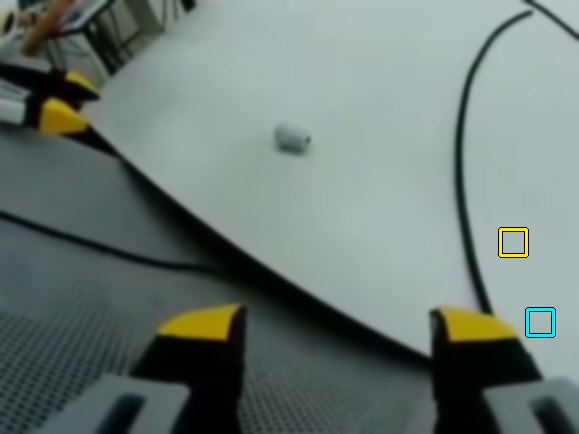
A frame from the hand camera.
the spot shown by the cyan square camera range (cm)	16.7
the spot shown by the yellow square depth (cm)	19.9
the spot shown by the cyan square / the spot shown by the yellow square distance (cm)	6.3
